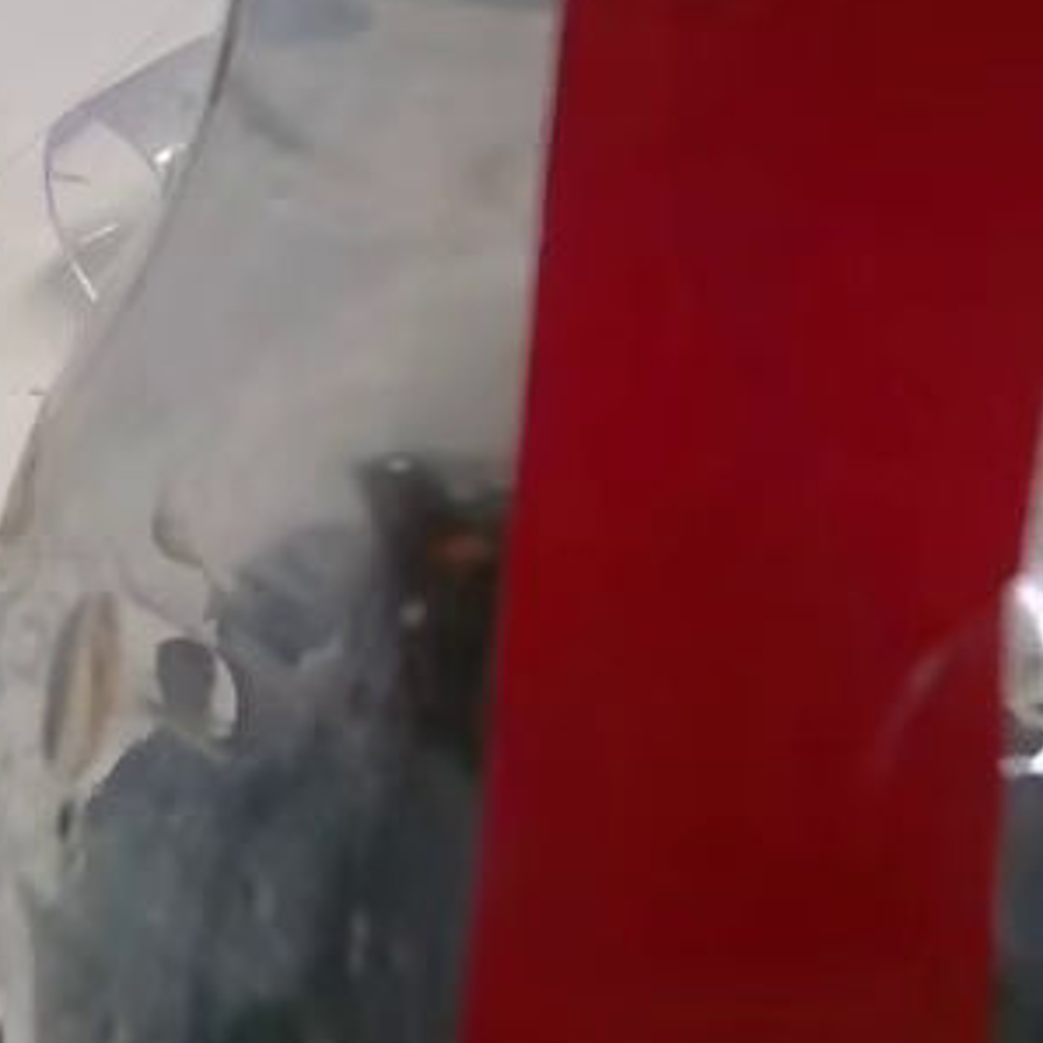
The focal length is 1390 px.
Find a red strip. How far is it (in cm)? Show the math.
Position in the image: (841, 99)
Opposite edges: (507, 560), (998, 613)
Size in pixels = √((998 - 507)² + (613 - 560)²) = 494 px
Physical size ≈ 2.5 cm
Distance from the camera = focal length · physical size / size in pixels = 1390 · 2.5 / 494 = 7.0 cm
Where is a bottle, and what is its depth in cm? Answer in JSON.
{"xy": [782, 799], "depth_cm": 6.9}
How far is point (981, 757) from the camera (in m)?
0.070
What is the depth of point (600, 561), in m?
0.070
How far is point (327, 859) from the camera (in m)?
0.086
